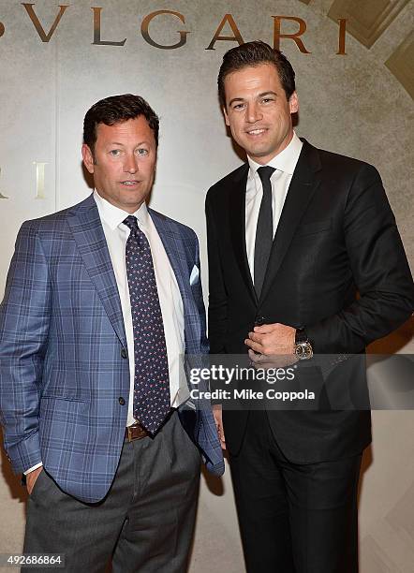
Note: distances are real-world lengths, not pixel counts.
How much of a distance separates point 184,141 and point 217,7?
1.92 ft

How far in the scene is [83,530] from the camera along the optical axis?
7.43 feet

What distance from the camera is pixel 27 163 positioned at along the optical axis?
3062 mm

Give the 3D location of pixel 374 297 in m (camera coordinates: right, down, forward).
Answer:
(0.52, 0.03, 2.27)

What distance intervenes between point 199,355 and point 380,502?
4.55 feet

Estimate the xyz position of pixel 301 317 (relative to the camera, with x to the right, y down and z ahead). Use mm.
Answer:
(303, 101, 2348)

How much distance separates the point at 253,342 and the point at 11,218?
1.29 metres

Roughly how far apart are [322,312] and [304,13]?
59.4 inches

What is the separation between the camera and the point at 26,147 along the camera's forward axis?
3.06 metres

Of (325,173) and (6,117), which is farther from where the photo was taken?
(6,117)

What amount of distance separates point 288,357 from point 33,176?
1412mm

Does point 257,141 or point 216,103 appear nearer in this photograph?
point 257,141

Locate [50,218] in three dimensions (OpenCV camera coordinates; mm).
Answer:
(-499, -216, 2324)

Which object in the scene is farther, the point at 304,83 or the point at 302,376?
the point at 304,83

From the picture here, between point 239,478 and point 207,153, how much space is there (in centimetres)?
140

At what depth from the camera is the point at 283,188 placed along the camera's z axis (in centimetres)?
245

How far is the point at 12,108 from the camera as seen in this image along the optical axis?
304 cm

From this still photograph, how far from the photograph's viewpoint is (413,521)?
10.9 ft

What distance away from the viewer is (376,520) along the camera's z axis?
335cm

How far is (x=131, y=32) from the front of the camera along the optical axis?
3072 millimetres

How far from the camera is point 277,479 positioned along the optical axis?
2465mm
